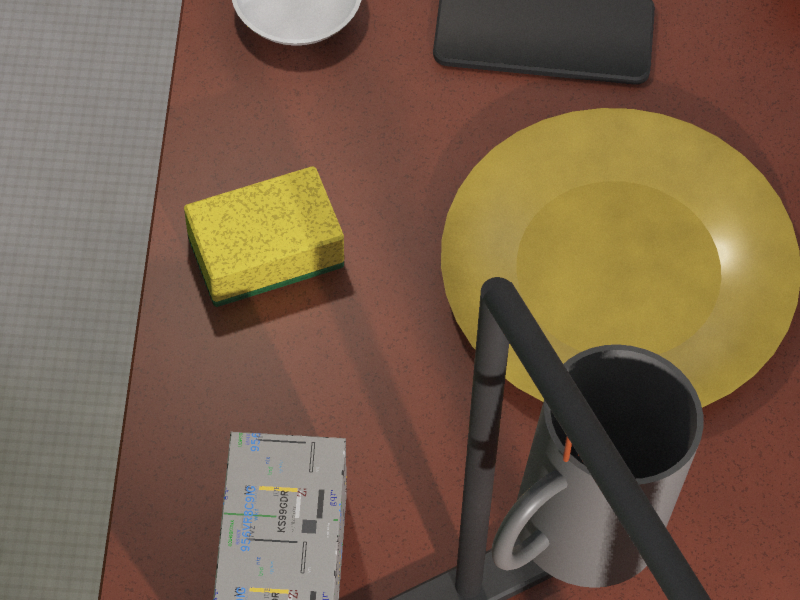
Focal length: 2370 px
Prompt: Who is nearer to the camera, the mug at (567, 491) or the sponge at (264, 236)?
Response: the mug

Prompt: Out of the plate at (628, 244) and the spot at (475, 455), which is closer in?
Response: the spot at (475, 455)

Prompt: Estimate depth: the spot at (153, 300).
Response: 1.51 meters

